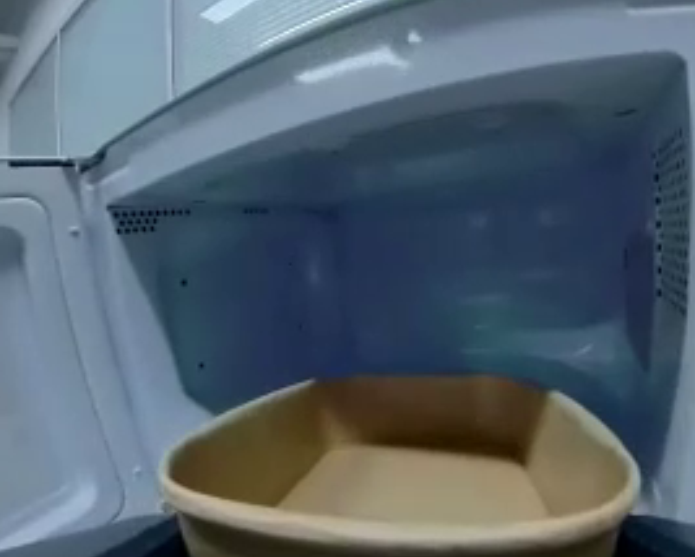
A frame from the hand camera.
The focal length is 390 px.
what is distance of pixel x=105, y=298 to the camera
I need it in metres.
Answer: Maybe 0.254m.
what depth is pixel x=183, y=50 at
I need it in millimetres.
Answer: Roughly 1380mm from the viewpoint.
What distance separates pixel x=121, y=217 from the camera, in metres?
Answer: 0.256m from the camera.
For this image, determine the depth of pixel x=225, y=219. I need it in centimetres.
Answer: Somewhere near 34.8cm.
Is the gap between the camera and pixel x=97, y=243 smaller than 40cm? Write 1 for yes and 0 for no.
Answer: 1
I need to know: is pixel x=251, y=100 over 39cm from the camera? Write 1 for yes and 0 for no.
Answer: 0
